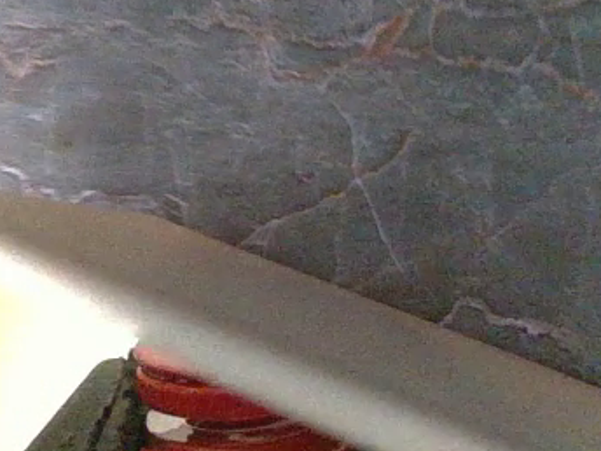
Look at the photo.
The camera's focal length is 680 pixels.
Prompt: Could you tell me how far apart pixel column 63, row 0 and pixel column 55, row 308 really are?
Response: 6 cm

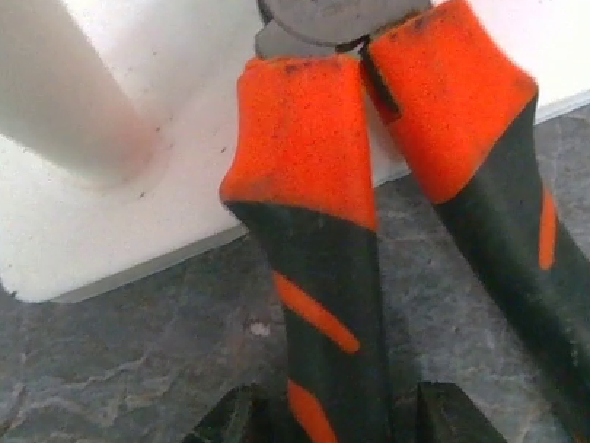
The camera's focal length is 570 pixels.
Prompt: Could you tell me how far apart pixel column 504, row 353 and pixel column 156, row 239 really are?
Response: 7 cm

